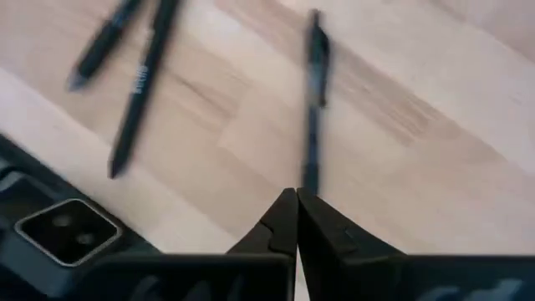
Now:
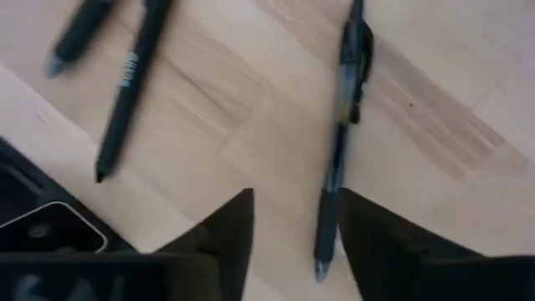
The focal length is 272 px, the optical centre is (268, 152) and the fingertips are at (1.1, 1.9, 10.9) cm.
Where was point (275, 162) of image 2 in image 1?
[263, 146]
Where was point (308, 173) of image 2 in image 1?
[289, 152]
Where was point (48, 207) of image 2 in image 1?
[68, 203]
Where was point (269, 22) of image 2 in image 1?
[250, 35]
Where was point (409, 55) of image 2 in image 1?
[358, 52]
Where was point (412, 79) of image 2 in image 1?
[363, 70]
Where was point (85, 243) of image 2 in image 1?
[101, 232]
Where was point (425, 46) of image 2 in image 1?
[369, 44]
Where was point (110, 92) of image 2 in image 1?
[122, 101]
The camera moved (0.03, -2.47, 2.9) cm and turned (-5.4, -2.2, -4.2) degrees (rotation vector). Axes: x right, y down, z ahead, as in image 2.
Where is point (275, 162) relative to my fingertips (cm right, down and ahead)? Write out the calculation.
Same point in image 1: (263, 146)
Lens distortion: small
Without the rotation = (263, 146) rotated by (5.4, 2.2, 4.2) degrees = (275, 120)
Shift in y = 120 - 162 = -42 px
Pixels from centre = 120 - 152 = -32 px
Depth = (focal length * move down - pixels from centre * move ahead) / shift = (272 * (-2.47) - (-32) * 2.9) / (-42) = (-671.84 - (-92.8)) / (-42) = -579.04 / (-42) = 13.8 cm
Right of the camera = (x - centre x) * depth / focal length = (275 - 268) * 13.8 / 272 = 0.4 cm
Down from the camera = (y - centre y) * depth / focal length = (162 - 152) * 13.8 / 272 = 0.5 cm
Offset = (right, down, depth) - fingertips = (0.4, 0.5, 13.8) - (1.1, 1.9, 10.9) = (-0.7, -1.4, 2.9) cm
If I closed now, would that point be between the fingertips? no
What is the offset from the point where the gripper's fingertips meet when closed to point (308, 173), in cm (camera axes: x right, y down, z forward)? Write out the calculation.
Same point in image 1: (289, 152)
Lens distortion: small
Without the rotation = (289, 152) rotated by (5.4, 2.2, 4.2) degrees = (301, 128)
Shift in y = 128 - 173 = -45 px
Pixels from centre = 128 - 152 = -24 px
Depth = (focal length * move down - pixels from centre * move ahead) / shift = (272 * (-2.47) - (-24) * 2.9) / (-45) = (-671.84 - (-69.6)) / (-45) = -602.24 / (-45) = 13.4 cm
Right of the camera = (x - centre x) * depth / focal length = (308 - 268) * 13.4 / 272 = 2.0 cm
Down from the camera = (y - centre y) * depth / focal length = (173 - 152) * 13.4 / 272 = 1.0 cm
Offset = (right, down, depth) - fingertips = (2.0, 1.0, 13.4) - (1.1, 1.9, 10.9) = (0.9, -0.9, 2.5) cm
If I closed now, would that point be between the fingertips? no
